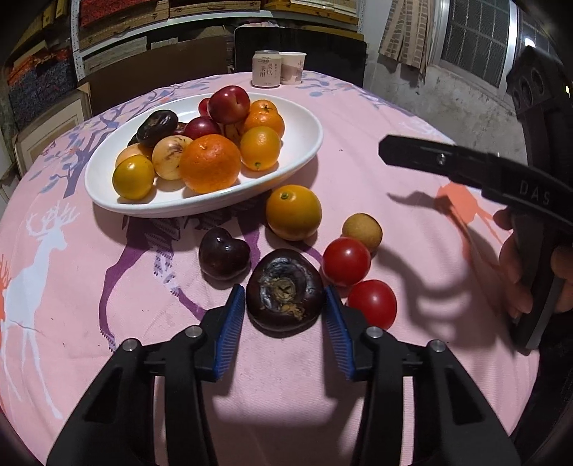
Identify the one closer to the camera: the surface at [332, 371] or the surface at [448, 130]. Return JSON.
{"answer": "surface at [332, 371]"}
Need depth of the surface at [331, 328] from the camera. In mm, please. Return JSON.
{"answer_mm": 100}
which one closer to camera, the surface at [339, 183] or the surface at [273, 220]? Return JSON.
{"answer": "surface at [273, 220]"}
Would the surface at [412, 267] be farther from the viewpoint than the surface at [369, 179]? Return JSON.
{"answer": false}
